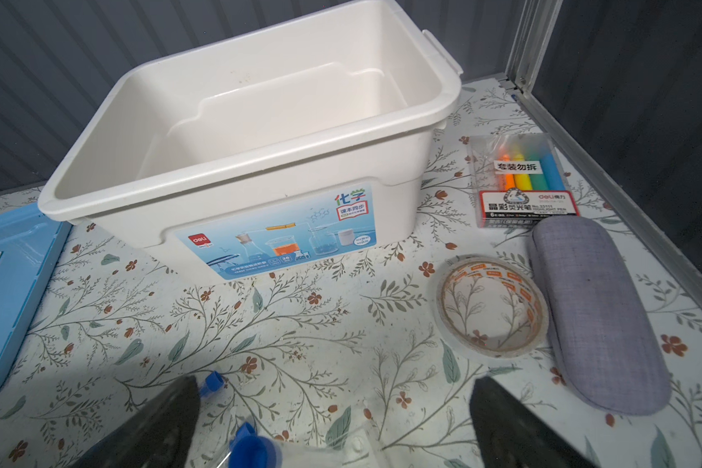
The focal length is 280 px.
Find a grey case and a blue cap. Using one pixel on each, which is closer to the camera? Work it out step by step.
Grey case: at (604, 341), depth ≈ 20.9 cm
Blue cap: at (254, 454), depth ≈ 10.2 cm
Comparison: 10.2 < 20.9
Closer: blue cap
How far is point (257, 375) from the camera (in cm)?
27.9
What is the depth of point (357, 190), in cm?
24.3
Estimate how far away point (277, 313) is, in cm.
31.2
